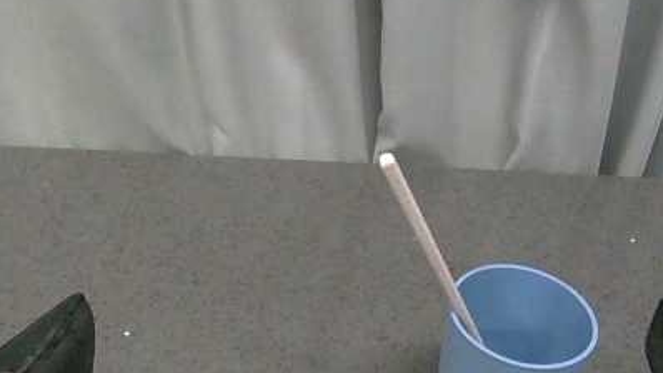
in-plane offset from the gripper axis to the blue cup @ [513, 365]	9.2cm right / 16.6cm down
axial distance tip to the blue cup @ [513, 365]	16.1cm
